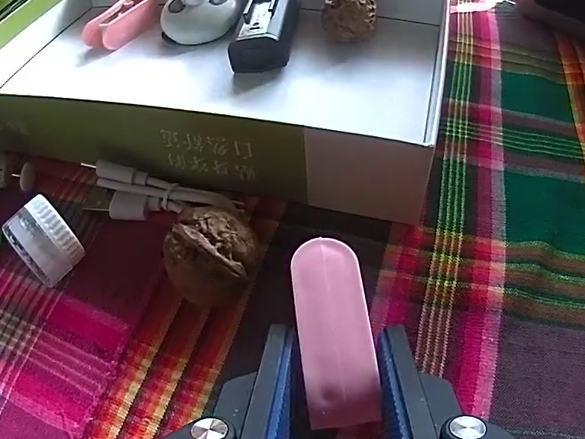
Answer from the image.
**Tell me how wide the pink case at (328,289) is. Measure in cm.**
1.7 cm

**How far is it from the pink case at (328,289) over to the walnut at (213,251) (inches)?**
1.3 in

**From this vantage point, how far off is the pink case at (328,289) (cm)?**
11.4 cm

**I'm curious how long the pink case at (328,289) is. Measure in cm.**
4.7 cm

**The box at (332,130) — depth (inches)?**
5.1 in

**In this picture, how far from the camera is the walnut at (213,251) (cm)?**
12.3 cm

